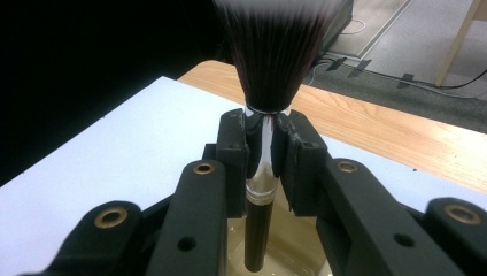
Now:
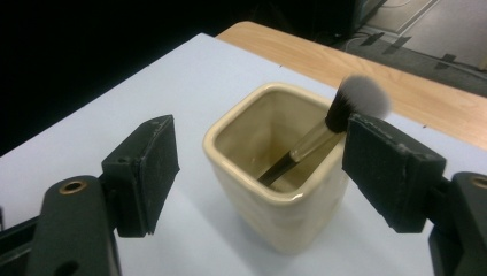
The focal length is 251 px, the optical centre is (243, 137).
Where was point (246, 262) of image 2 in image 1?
out of view
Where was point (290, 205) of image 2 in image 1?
out of view
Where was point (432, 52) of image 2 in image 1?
[392, 72]
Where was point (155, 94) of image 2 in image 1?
[109, 151]
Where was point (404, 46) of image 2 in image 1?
[367, 68]
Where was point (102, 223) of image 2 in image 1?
on the gripper
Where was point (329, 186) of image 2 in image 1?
out of view
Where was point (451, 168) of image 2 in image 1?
hidden
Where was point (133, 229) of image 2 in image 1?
on the gripper
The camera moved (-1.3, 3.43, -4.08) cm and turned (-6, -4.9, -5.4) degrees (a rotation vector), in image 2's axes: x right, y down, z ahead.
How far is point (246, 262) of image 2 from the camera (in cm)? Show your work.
In image 1: out of view, so can't triangulate
Depth ≈ 21.5 cm
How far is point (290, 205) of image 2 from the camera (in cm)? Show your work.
In image 1: out of view, so can't triangulate
Depth ≈ 13.1 cm
